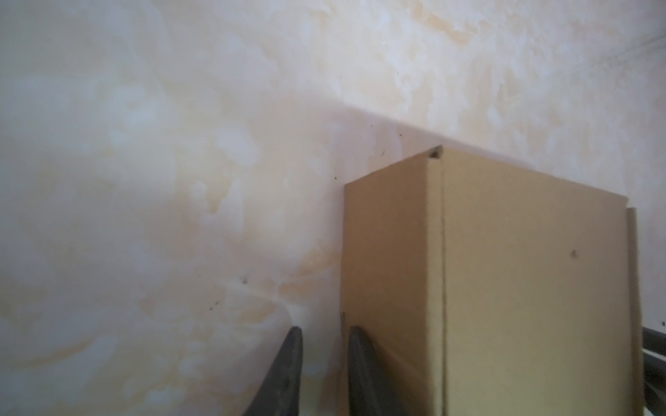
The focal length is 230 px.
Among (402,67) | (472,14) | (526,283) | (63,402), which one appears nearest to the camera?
(63,402)

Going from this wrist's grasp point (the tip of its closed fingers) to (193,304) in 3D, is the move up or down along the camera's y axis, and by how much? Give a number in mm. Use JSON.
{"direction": "up", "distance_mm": 19}

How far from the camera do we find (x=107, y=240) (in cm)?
7.4

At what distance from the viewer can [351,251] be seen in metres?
0.102

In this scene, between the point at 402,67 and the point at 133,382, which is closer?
the point at 133,382

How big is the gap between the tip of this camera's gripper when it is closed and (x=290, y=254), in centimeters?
3.6

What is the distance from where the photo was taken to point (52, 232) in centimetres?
6.9

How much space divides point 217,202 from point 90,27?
0.212 feet

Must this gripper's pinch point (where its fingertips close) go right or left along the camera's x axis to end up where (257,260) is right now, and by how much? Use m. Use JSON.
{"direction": "left", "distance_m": 0.026}

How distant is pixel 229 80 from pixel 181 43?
19 millimetres

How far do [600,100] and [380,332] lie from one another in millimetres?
336

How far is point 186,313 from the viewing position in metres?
0.082

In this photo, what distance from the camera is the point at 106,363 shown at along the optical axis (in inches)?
2.87

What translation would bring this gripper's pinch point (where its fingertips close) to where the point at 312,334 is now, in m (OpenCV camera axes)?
(-0.004, 0.000, 0.007)

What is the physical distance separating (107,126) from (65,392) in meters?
0.077

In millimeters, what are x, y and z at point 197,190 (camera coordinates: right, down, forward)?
(-46, -6, 85)

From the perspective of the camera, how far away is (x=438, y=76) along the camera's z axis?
140mm

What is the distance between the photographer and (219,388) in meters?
0.086

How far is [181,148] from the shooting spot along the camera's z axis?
8.4cm

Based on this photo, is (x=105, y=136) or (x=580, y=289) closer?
(x=105, y=136)

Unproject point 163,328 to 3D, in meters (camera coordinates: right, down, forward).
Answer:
(-0.055, 0.038, 0.079)

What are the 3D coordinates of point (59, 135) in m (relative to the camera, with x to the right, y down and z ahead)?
(-0.081, -0.021, 0.071)

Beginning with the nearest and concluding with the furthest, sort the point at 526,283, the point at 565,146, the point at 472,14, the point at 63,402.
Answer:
the point at 63,402, the point at 526,283, the point at 472,14, the point at 565,146

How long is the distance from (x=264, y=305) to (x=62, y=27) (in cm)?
10.8

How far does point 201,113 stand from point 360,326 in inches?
3.82

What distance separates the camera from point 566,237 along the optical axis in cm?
10.4

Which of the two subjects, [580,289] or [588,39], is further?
[588,39]
